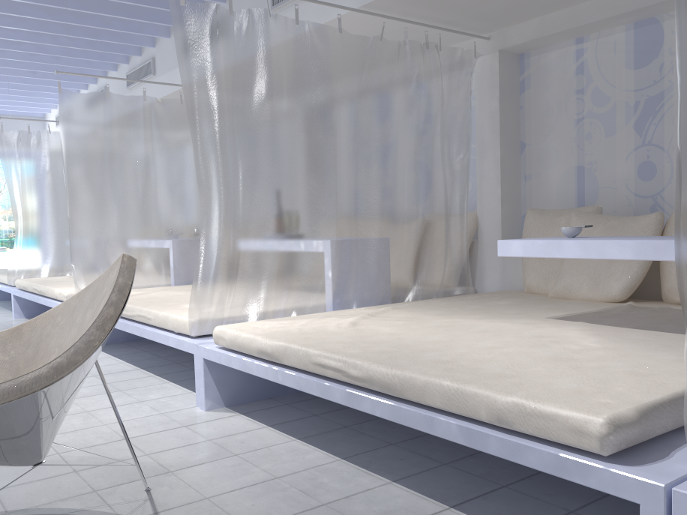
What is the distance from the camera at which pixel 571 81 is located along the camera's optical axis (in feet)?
12.9

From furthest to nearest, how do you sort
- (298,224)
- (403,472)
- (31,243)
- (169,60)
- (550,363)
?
(31,243)
(169,60)
(298,224)
(403,472)
(550,363)

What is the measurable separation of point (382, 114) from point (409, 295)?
1.04m

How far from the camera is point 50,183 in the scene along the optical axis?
680 cm

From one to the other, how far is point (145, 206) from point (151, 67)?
5.22 ft

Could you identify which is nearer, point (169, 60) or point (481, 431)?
point (481, 431)

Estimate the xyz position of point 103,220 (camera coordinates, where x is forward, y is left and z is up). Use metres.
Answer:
(4.98, 1.78, 0.27)

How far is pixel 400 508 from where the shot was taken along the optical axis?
192 cm

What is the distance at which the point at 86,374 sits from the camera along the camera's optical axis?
177cm

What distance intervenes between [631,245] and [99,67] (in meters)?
5.97

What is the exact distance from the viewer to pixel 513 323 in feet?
8.80

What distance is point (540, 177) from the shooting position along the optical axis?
415cm

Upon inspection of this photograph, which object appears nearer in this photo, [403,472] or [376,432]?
[403,472]

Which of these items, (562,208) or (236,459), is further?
(562,208)

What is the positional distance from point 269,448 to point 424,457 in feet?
1.91

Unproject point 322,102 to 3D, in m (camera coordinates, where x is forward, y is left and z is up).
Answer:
(3.40, 0.10, 0.79)

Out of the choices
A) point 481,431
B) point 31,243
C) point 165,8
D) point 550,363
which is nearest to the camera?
point 481,431

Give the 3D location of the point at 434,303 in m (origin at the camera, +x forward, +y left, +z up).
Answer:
(3.44, -0.47, -0.24)

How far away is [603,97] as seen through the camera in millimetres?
3774

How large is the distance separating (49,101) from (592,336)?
794cm

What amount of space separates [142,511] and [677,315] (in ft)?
7.21

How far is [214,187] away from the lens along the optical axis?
310 cm

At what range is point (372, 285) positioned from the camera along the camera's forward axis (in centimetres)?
367
